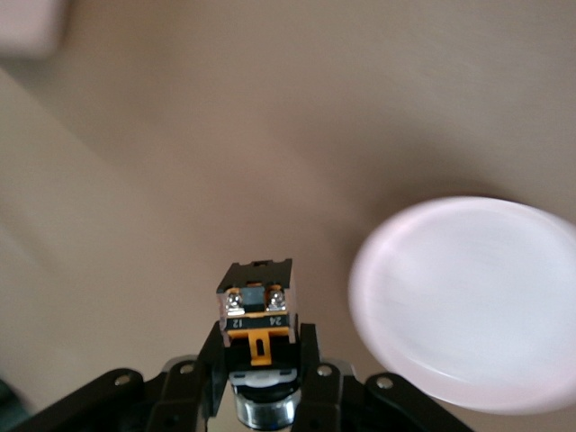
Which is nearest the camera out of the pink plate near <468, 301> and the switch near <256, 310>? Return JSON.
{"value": "switch"}
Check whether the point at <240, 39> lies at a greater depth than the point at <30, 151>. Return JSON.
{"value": false}
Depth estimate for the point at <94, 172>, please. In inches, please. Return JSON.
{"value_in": 17}
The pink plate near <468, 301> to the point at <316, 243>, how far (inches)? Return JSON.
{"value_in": 5}
